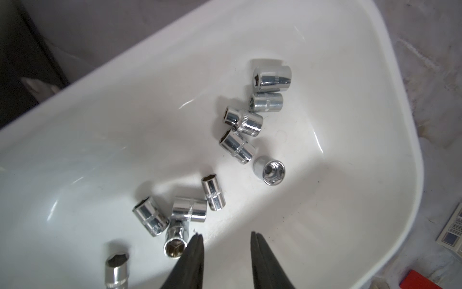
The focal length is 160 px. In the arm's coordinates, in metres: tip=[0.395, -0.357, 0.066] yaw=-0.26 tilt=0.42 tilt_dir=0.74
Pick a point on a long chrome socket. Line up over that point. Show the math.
Long chrome socket: at (233, 142)
Going straight down, the gripper lands at: (217, 212)
Error right in the picture ≈ 0.011 m
Error up in the picture ≈ 0.053 m
Picture right, in the arm's axes = (cos(yaw), sin(yaw)) = (cos(-0.26), sin(-0.26)) = (0.966, -0.257)
Picture up, in the arm's axes = (-sin(yaw), cos(yaw)) = (0.257, 0.966)
Move = error right * picture right + error up * picture up = 0.011 * (0.966, -0.257) + 0.053 * (0.257, 0.966) = (0.024, 0.048) m
Goal = tip + move = (0.395, -0.357) + (0.024, 0.048) = (0.419, -0.309) m
Length of the move = sqrt(0.024^2 + 0.048^2) = 0.054 m
Already lined up (within 0.02 m)? 0.054 >= 0.02, so no
